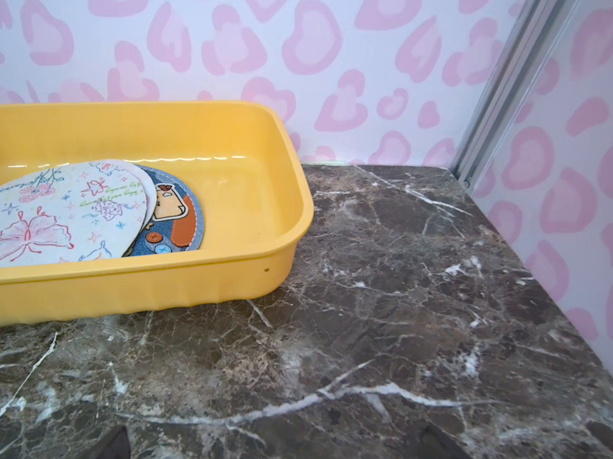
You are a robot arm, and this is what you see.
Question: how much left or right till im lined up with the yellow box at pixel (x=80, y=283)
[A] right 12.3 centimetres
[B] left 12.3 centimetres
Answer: B

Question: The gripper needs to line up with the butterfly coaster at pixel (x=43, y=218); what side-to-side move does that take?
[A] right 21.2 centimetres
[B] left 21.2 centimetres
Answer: B

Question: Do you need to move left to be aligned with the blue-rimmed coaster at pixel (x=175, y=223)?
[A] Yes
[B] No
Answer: A

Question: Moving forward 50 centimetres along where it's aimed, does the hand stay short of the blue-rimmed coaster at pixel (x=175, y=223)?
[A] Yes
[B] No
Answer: B

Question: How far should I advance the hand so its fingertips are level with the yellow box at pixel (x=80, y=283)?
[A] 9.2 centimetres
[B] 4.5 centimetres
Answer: A

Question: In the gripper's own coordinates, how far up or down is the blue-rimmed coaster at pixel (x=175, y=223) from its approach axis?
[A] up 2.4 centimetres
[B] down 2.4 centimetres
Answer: B

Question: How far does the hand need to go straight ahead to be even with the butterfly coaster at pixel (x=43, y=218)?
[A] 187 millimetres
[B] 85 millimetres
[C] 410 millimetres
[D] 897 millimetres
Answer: A

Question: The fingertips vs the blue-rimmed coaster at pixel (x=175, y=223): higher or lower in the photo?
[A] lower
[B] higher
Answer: A

